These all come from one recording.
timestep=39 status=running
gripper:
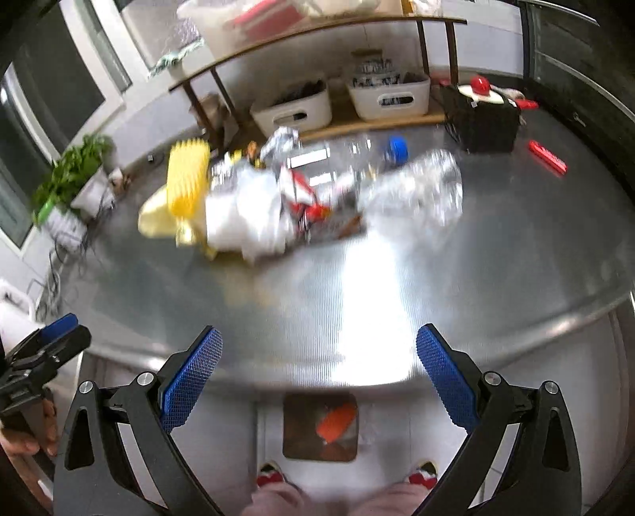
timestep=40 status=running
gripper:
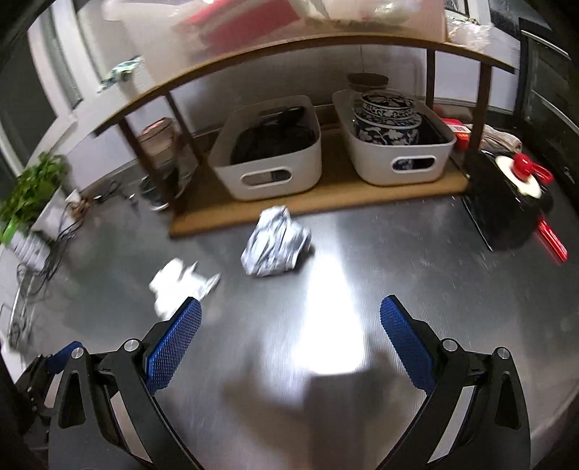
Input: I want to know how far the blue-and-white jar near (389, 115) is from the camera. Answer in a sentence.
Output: Its depth is about 19.2 cm.
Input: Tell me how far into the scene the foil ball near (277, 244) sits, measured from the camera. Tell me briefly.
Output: About 19.8 cm.
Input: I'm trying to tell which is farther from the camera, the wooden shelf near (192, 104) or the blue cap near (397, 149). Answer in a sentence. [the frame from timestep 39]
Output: The farther one is the wooden shelf.
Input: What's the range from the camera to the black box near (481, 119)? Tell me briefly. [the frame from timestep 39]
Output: Depth: 22.1 cm.
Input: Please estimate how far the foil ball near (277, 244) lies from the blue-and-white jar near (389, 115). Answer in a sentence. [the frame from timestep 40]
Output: The distance is about 17.8 cm.
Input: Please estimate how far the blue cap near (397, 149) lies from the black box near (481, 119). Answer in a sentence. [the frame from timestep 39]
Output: It comes to 13.6 cm.
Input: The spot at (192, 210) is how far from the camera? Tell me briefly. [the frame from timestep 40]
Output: 30.7 cm.
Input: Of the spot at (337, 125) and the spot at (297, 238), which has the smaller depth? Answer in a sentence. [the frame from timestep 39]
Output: That's the spot at (297, 238).
